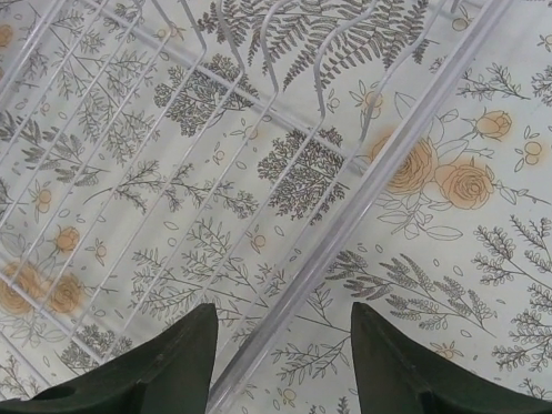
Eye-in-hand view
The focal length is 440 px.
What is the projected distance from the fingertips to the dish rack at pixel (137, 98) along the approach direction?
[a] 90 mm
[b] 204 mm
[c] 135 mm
[b]
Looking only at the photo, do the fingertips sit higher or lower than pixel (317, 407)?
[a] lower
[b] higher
[b]
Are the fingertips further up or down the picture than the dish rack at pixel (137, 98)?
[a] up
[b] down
[b]
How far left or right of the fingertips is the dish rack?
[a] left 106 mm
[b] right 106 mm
[a]
